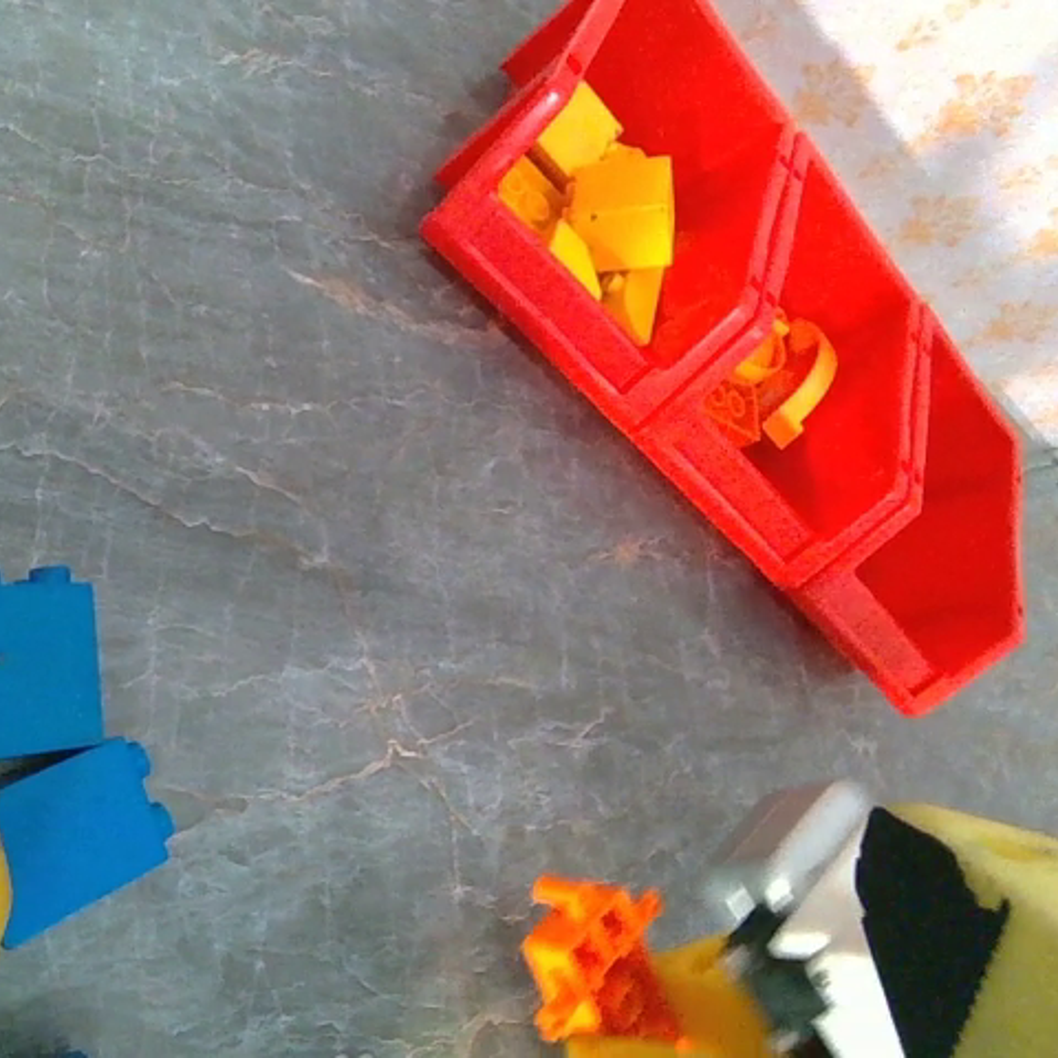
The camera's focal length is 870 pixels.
A robot must reject the incorrect claim about distance to the camera. Which does it reject: the yellow brick at pixel (620, 197) is nearer or the blue lego at pixel (9, 649) is nearer?
The yellow brick is nearer.
From the camera's perspective, is 'to the right of the blue lego at pixel (9, 649)' a wrong description of where the yellow brick at pixel (620, 197) is?
No.
Suppose the camera were aimed squarely at the blue lego at pixel (9, 649). Which way, left or right, should it pan to center the yellow brick at pixel (620, 197)?
Right.
If a robot cleared objects in order of distance from the camera, farthest first, would the yellow brick at pixel (620, 197) be cleared before the blue lego at pixel (9, 649)?
Yes.
If the image is read out row by row starting from the top, is the yellow brick at pixel (620, 197) reached after the blue lego at pixel (9, 649)?
No.
